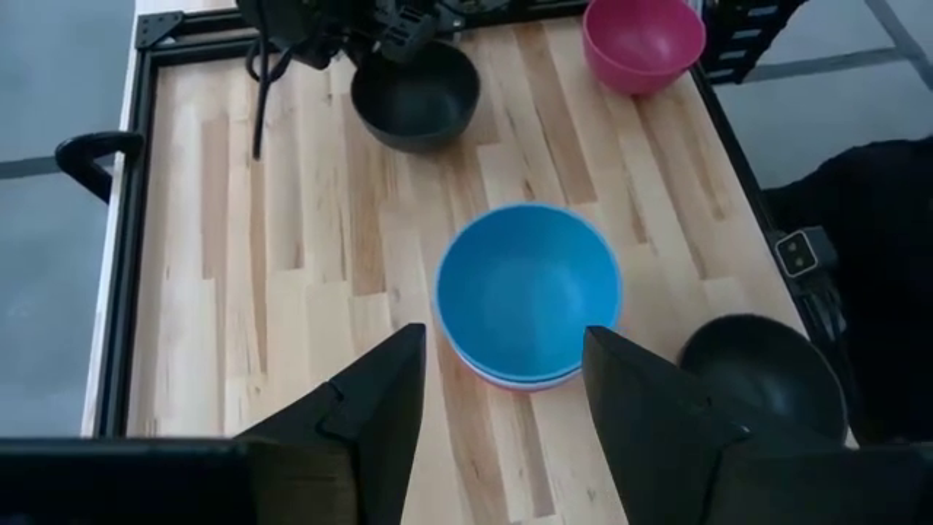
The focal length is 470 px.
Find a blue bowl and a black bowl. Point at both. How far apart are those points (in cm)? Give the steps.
Blue bowl: pixel (529, 277), depth ≈ 43.3 cm
Black bowl: pixel (750, 356), depth ≈ 47.3 cm
Gap across the image ≈ 24.2 cm
Depth gap = 47.3 − 43.3 = 4.0 cm
Straight-line distance = √(gap across the image² + depth gap²) = √(24.2² + 4.0²) = 24.5 cm
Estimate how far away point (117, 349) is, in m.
0.487
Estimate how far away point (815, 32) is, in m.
1.919
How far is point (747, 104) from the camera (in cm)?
176.7
